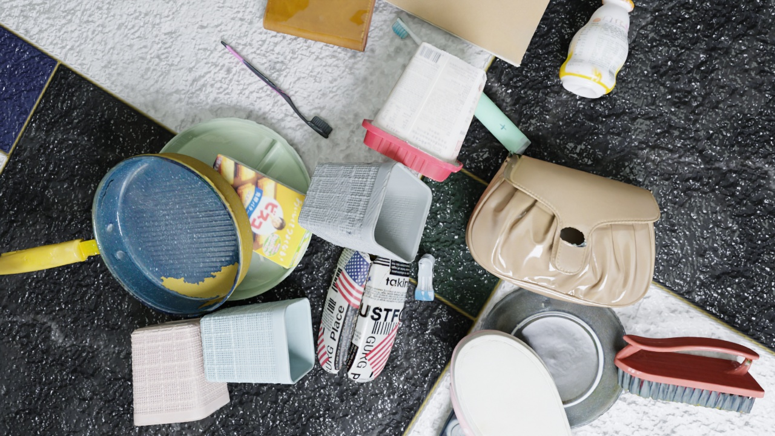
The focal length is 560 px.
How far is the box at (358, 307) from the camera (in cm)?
68.0
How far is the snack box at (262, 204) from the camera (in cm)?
66.9
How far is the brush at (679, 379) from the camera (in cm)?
61.5
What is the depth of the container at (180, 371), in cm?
68.4
